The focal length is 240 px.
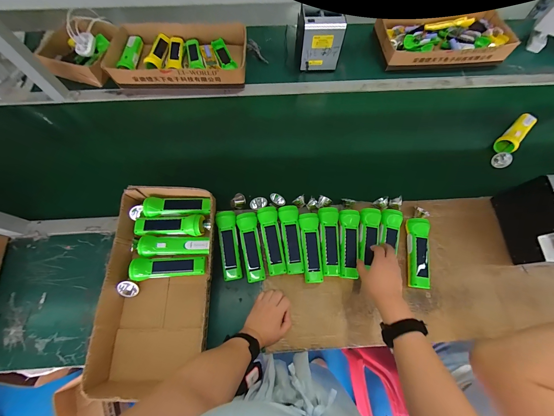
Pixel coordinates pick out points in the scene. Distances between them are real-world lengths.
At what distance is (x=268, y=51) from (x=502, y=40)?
30.42 inches

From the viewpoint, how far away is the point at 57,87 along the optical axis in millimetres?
737

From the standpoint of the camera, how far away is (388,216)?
0.592m

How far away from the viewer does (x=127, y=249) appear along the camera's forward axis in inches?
21.82

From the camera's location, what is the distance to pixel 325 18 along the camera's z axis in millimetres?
692

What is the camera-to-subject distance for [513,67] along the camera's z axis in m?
0.841

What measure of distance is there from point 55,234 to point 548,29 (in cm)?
165.7

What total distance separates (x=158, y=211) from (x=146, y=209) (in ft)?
0.088

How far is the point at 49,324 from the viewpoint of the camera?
53.5 centimetres

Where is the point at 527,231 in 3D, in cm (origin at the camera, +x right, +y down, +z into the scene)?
(57.7, 5.4, 54.9)

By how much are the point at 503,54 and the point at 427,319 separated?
2.866 ft

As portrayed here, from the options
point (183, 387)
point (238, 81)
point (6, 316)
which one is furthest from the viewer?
point (238, 81)

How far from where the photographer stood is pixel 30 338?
52.1 cm

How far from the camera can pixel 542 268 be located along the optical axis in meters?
0.587

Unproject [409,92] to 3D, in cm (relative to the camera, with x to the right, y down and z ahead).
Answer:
(44.2, -38.4, 79.3)

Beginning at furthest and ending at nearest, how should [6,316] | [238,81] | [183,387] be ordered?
[238,81] → [6,316] → [183,387]

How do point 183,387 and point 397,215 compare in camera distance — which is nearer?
point 183,387

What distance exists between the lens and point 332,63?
2.564 feet

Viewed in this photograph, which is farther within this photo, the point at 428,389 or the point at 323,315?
the point at 323,315

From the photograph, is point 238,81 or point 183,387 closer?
point 183,387

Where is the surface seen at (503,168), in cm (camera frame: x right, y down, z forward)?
(63.9, -11.2, 67.3)

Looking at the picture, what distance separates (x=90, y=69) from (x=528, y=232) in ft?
4.120

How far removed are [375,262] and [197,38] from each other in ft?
2.988
